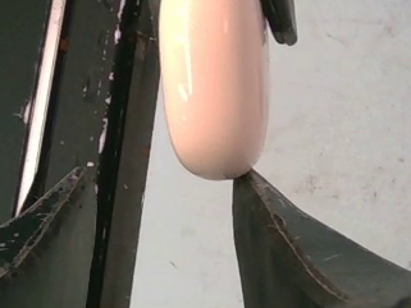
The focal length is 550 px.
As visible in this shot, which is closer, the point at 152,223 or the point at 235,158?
the point at 235,158

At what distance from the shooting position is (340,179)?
346mm

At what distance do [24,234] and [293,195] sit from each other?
10.55 inches

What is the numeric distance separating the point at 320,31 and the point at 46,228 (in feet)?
0.975

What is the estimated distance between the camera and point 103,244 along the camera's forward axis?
1.233 feet

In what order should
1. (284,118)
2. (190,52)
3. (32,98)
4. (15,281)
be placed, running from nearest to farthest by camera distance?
(15,281), (190,52), (284,118), (32,98)

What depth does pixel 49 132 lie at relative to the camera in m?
0.393

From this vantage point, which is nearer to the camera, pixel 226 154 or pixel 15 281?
pixel 15 281

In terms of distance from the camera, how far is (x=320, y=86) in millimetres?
357

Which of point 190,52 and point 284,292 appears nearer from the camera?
point 284,292

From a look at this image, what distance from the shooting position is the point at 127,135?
1.255 feet

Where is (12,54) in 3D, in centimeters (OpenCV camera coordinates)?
(-14.7, -7.6, 40.5)

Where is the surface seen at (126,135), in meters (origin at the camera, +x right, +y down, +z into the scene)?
(-0.056, -0.014, 0.383)

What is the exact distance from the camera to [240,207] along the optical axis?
0.134 metres

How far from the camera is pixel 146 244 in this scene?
366 mm

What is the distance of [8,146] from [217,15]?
1.045ft

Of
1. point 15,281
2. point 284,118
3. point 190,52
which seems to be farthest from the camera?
point 284,118

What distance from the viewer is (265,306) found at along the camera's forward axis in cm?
10.4

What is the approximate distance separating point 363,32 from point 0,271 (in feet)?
1.047

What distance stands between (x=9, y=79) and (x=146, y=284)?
182 millimetres

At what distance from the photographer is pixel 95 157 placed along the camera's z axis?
0.381m

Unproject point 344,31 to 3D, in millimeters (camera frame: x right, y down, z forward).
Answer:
(89, -80, 359)

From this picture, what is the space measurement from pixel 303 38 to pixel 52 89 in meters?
0.181
